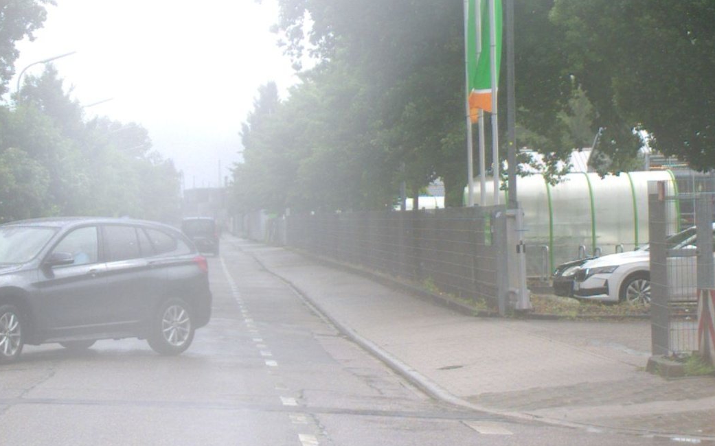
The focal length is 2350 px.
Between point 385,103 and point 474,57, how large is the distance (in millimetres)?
8103

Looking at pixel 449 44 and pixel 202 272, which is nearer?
pixel 202 272

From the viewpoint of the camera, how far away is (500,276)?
38.4 m

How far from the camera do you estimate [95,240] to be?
85.2 ft

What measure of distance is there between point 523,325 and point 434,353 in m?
3.59

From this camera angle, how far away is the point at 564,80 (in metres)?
48.0

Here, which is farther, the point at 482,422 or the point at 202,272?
the point at 202,272

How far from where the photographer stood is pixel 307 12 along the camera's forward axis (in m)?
48.6

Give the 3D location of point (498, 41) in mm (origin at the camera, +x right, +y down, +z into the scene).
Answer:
(2501, -3216, 42082)

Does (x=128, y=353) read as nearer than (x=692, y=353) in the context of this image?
No

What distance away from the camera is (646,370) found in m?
21.4

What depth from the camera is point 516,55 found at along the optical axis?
4085cm

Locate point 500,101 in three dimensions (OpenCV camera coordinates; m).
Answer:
(2.58, -2.19, 42.78)

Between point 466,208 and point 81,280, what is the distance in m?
18.7

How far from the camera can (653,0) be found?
37255 mm

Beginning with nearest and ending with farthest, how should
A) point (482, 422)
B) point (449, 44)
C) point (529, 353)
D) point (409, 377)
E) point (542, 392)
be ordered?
point (482, 422)
point (542, 392)
point (409, 377)
point (529, 353)
point (449, 44)

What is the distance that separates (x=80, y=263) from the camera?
2593 centimetres

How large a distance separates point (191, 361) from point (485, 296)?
15571mm

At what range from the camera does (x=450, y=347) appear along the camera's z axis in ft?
87.2

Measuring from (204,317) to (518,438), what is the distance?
461 inches

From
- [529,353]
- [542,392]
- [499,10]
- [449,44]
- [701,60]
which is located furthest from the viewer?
[449,44]

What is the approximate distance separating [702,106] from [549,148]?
481 inches

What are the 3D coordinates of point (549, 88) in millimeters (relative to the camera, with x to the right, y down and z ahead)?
(3883, -2716, 47869)
